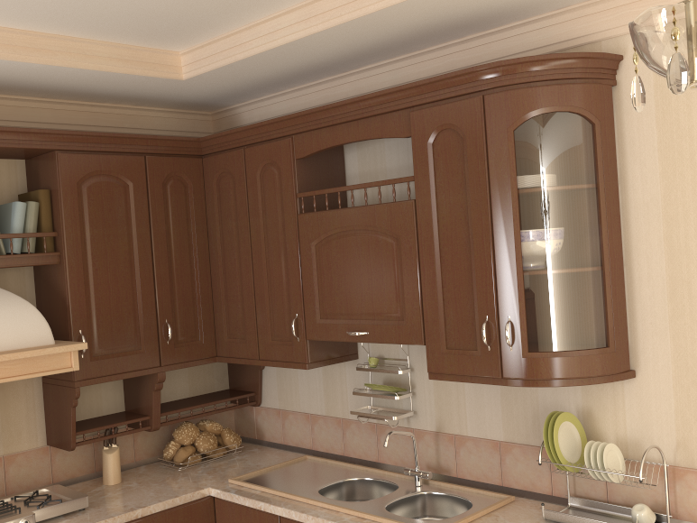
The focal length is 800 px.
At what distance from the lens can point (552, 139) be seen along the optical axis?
98.9 inches

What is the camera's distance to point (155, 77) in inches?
124

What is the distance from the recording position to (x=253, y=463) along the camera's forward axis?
3575 millimetres

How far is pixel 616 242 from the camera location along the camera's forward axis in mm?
2564

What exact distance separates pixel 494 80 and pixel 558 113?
0.73ft

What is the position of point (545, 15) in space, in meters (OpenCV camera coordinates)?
(0.65, -0.82, 2.70)

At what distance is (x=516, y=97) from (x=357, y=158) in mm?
990

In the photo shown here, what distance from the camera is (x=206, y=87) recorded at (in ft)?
11.1

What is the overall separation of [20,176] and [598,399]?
7.99 ft

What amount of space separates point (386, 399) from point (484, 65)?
147 cm

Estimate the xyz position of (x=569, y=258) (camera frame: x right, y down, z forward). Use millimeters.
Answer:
(682, -10, 2518)

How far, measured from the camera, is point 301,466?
3448 millimetres

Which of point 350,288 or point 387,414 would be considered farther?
point 387,414

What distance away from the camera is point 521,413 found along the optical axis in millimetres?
2906

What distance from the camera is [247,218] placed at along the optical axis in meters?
3.43

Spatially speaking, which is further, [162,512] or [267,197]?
[267,197]

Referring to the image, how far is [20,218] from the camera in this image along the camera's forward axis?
307 cm

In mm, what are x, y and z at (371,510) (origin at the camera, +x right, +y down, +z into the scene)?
(78, 877, 2819)

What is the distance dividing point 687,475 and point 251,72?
83.7 inches

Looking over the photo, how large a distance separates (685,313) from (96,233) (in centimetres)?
220

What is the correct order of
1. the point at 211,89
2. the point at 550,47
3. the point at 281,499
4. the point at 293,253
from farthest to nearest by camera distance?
the point at 211,89
the point at 293,253
the point at 281,499
the point at 550,47

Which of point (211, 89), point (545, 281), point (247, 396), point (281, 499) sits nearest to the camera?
point (545, 281)

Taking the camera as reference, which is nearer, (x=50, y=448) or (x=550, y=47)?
(x=550, y=47)
